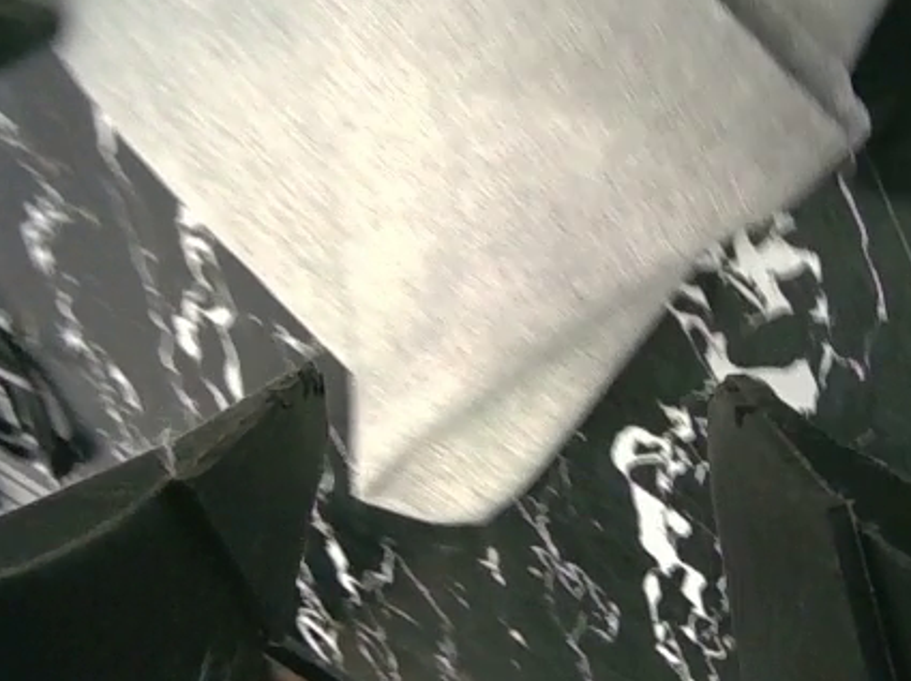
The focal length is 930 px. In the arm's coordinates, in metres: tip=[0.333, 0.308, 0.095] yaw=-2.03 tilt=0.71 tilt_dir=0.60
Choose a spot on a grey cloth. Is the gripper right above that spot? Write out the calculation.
Grey cloth: at (466, 93)
Where the gripper would land: (721, 222)
Offset right in the picture ≈ -0.071 m
Offset up in the picture ≈ 0.014 m
Picture right, in the arm's axes = (cos(yaw), sin(yaw)) = (cos(-2.03), sin(-2.03)) = (-0.443, -0.896)
Picture up, in the arm's axes = (-sin(yaw), cos(yaw)) = (0.896, -0.443)
Move = offset right * picture right + offset up * picture up = -0.071 * (-0.443, -0.896) + 0.014 * (0.896, -0.443) = (0.044, 0.057) m
Goal = tip + move = (0.333, 0.308) + (0.044, 0.057) = (0.377, 0.365) m
Length of the move = sqrt(0.044^2 + 0.057^2) = 0.072 m
Lined up (within 0.02 m)? 0.072 >= 0.02, so no
